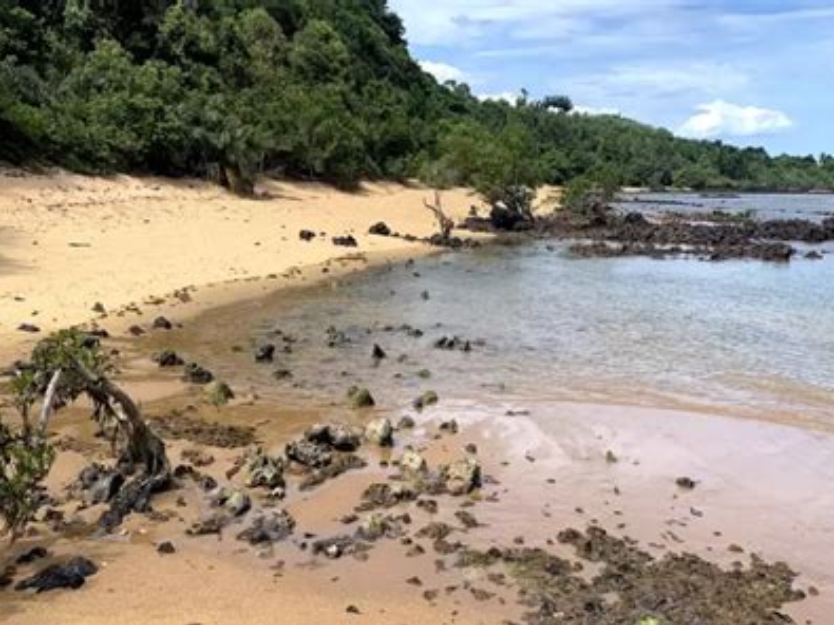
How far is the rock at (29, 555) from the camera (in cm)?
839.8
